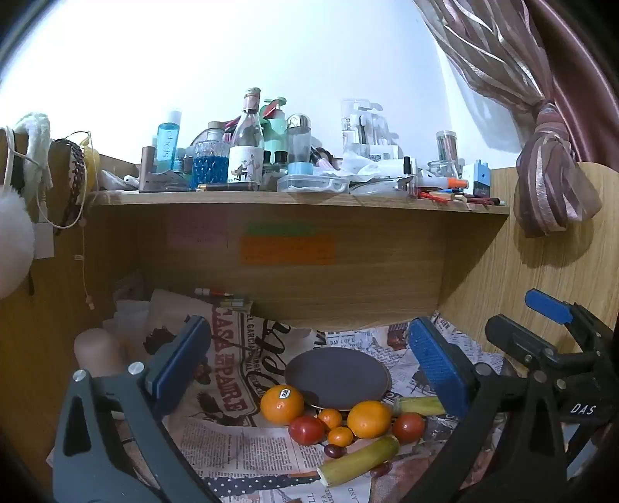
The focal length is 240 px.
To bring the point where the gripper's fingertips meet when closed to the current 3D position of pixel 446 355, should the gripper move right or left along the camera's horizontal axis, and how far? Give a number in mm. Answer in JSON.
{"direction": "right", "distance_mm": 54}

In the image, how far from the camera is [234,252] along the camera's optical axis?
1.650 ft

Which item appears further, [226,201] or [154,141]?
[154,141]

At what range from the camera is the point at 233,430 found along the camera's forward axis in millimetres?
263

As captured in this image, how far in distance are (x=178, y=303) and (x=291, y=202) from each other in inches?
11.03

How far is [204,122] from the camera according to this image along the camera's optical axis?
0.452 meters

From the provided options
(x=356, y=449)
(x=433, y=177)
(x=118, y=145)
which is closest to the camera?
(x=356, y=449)

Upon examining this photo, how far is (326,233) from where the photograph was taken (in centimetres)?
52.5

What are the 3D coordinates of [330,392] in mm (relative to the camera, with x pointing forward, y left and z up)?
(370, -38, -255)

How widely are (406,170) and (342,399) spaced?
0.383m

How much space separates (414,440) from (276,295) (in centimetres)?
40.9

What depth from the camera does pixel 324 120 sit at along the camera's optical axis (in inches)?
19.48

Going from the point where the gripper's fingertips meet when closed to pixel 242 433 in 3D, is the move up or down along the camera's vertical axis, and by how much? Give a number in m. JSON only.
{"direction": "down", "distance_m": 0.234}

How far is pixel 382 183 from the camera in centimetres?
30.6

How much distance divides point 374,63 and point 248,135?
1.525 ft

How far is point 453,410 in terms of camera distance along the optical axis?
0.061 metres

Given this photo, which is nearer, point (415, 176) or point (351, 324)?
point (415, 176)

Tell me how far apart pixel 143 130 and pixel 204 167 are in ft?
1.090

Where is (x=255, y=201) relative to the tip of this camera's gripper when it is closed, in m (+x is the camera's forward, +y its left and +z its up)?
(0.154, 0.067, 0.094)

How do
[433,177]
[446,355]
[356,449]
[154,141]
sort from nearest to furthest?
[446,355]
[356,449]
[154,141]
[433,177]

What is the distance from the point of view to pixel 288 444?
0.251m

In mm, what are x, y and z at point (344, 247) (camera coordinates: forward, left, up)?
(536, -80, 6)

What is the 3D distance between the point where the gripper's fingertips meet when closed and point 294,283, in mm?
407

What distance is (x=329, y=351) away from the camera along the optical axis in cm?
48.8

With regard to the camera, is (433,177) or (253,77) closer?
(433,177)

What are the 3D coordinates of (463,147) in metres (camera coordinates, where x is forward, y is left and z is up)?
(0.512, -0.425, 0.283)

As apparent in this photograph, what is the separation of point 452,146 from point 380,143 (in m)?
0.189
